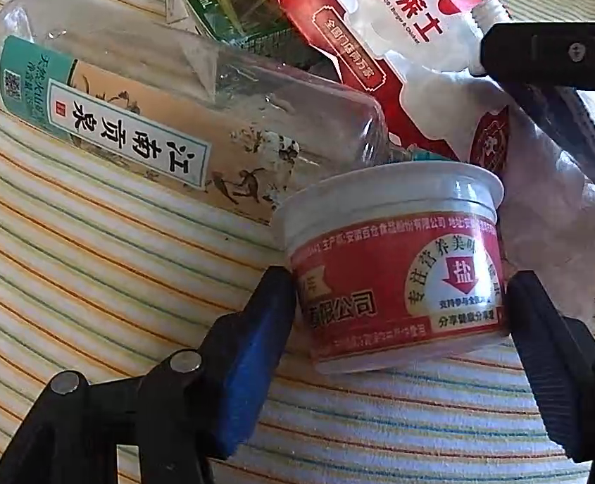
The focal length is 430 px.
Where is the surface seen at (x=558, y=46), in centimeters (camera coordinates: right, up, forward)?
(6.6, 4.9, 8.8)

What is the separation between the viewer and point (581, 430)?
0.190 feet

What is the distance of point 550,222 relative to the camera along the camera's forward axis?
0.161 m

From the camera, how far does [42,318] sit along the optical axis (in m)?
0.140

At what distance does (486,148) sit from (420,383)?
3.49 inches

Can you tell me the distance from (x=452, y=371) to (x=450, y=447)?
2.9 cm

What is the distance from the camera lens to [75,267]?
14.9cm

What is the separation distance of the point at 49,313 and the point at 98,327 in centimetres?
2.1

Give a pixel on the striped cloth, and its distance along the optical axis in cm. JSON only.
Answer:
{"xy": [45, 272], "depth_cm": 14.5}

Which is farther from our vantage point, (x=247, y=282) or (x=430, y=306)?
(x=247, y=282)

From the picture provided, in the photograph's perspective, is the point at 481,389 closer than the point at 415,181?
No

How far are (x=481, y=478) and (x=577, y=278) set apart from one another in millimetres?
96

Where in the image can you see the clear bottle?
(172, 103)

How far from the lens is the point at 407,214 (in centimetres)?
9.6

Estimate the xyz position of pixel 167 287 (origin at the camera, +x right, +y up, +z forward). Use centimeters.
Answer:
(-4.8, -1.7, 15.3)

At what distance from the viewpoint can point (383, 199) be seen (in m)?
0.098

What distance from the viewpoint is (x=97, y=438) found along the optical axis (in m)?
0.072

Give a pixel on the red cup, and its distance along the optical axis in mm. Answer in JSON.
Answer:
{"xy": [397, 265], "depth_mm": 95}

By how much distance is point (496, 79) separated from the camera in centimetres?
11.4

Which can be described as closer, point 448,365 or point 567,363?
point 567,363
